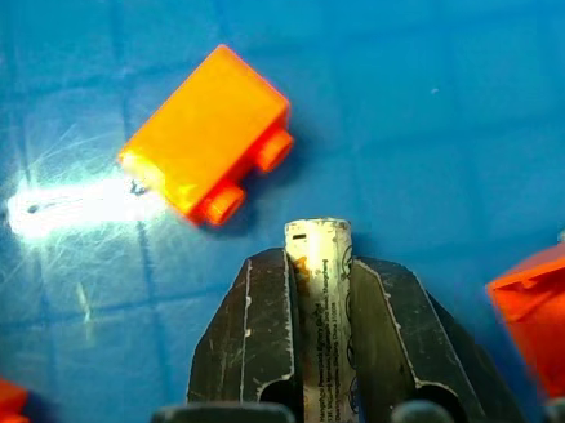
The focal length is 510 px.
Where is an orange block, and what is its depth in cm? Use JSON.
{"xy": [218, 129], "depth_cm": 10.0}
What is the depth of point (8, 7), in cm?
12.0
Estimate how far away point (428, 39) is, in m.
0.121
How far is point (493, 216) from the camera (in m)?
0.114
